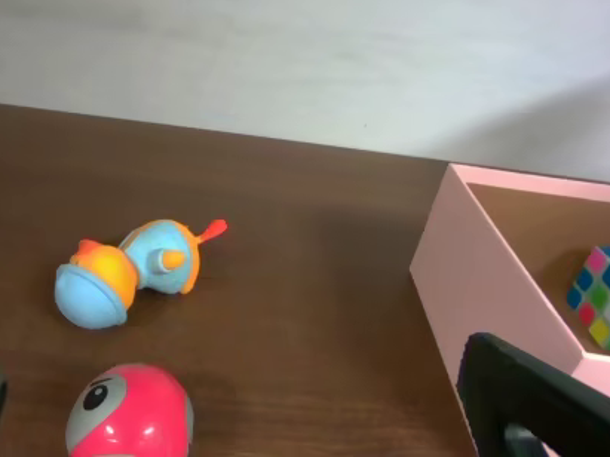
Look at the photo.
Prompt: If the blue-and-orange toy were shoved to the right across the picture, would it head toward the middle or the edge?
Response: the middle

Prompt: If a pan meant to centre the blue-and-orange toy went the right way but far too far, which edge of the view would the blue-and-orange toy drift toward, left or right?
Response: right

